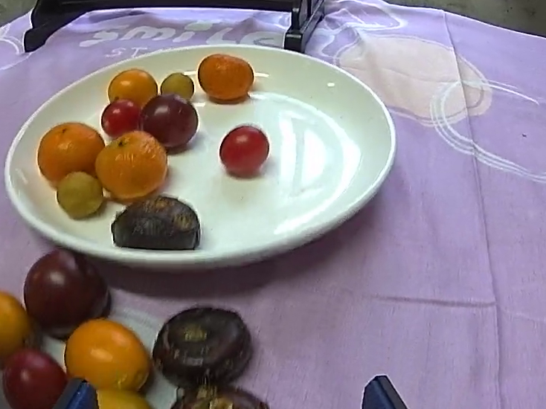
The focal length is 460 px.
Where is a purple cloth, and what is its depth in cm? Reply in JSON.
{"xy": [541, 277], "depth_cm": 22.3}
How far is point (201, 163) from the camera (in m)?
0.298
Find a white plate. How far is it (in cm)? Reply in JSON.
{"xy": [330, 133], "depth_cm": 31.2}
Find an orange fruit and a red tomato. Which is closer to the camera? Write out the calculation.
Orange fruit: pixel (132, 166), depth ~ 25.3 cm
Red tomato: pixel (33, 378), depth ~ 17.6 cm
Comparison: 17.6 < 25.3
Closer: red tomato
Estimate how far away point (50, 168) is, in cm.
26.6
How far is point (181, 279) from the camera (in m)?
0.239
